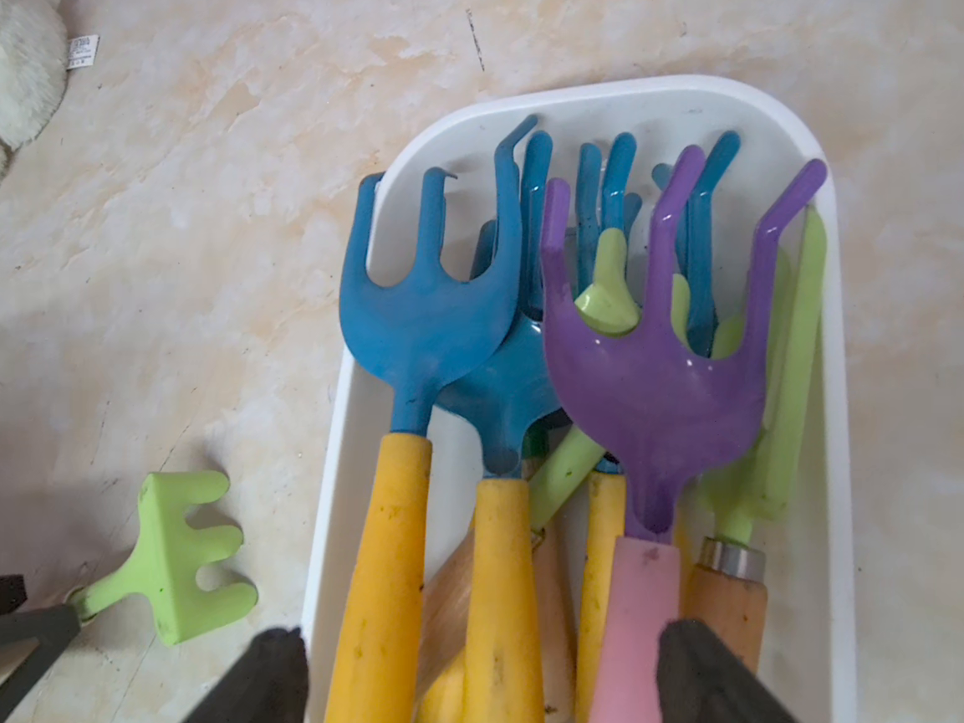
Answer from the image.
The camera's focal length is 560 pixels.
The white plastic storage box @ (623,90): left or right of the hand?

Right

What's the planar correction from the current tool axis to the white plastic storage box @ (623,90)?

2.0 in right / 3.0 in up

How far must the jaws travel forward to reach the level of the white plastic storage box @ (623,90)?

Approx. 6.3 in

